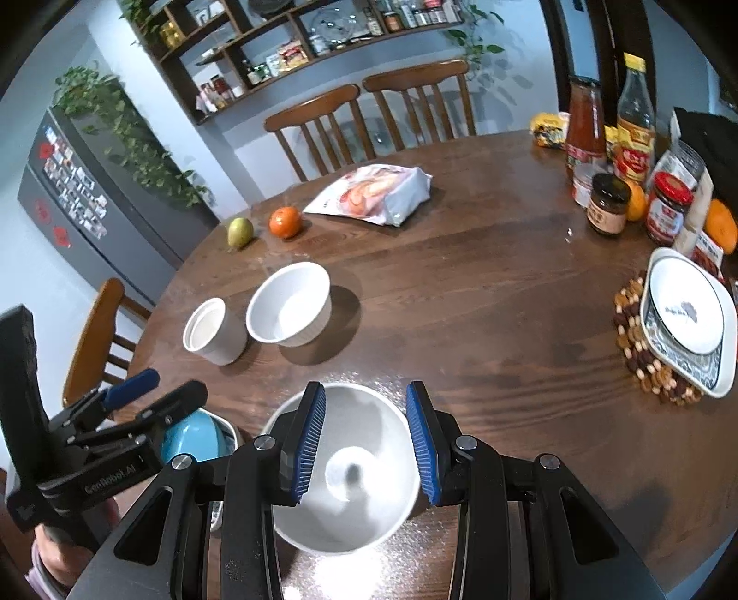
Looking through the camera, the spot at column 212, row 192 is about 1282 millimeters away.
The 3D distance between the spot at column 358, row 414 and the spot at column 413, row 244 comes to 241 millimeters.
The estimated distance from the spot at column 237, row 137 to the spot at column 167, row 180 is 434 millimeters.
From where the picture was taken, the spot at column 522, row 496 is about 63 millimeters away.
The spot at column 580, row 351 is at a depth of 218 millimeters.
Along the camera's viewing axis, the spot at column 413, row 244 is 376 millimeters out.
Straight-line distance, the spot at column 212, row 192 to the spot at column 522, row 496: 1673 millimeters.
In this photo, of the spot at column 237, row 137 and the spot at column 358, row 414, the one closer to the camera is the spot at column 358, row 414.
